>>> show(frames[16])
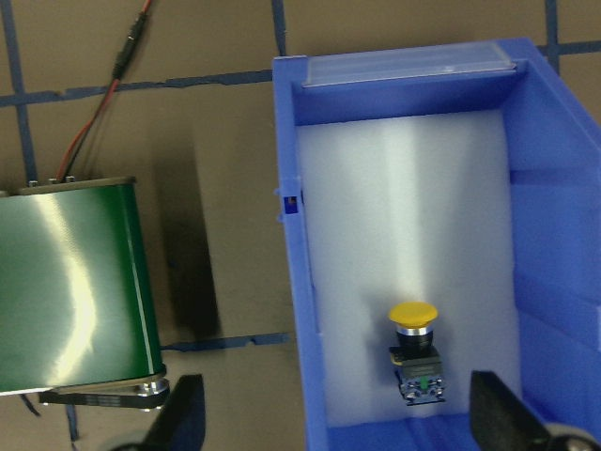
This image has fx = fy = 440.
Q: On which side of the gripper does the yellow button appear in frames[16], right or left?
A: right
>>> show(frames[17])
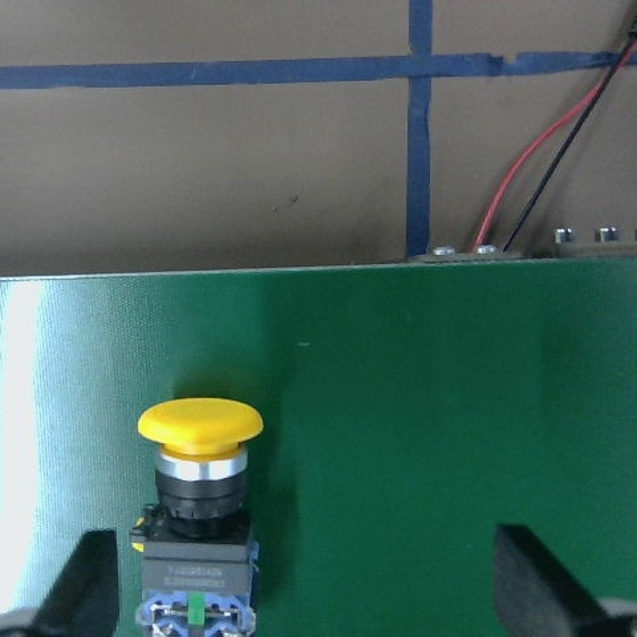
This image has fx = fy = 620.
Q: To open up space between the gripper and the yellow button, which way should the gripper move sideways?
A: right
